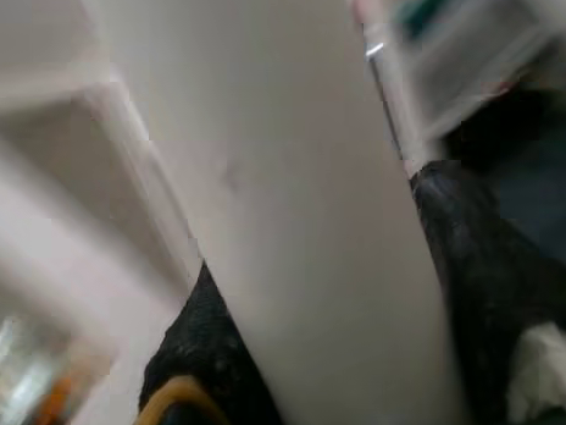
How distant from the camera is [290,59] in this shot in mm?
70

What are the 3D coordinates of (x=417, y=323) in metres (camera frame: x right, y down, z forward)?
(0.017, 0.014, 0.061)

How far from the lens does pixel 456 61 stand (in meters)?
0.81

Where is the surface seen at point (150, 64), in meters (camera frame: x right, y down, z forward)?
(-0.019, -0.022, 0.072)

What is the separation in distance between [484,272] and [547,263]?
10 millimetres

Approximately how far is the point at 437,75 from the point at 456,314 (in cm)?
83.8

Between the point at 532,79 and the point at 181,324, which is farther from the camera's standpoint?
the point at 532,79

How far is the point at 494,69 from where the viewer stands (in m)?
0.79

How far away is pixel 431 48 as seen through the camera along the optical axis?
80.9 cm

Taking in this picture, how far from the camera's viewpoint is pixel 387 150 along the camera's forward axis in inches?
2.63

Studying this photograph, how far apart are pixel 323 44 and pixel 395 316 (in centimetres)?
4.0

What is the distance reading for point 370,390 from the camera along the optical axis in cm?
6.2

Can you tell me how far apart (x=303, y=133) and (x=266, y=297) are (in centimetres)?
2.4

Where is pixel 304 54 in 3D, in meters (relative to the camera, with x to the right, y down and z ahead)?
(0.003, -0.023, 0.071)

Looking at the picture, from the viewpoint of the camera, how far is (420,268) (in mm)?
62

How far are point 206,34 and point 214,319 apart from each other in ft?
0.13

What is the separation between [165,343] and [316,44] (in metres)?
0.05

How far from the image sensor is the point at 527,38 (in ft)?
2.57

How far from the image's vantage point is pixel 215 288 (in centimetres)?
6.9

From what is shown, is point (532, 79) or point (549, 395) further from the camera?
point (532, 79)
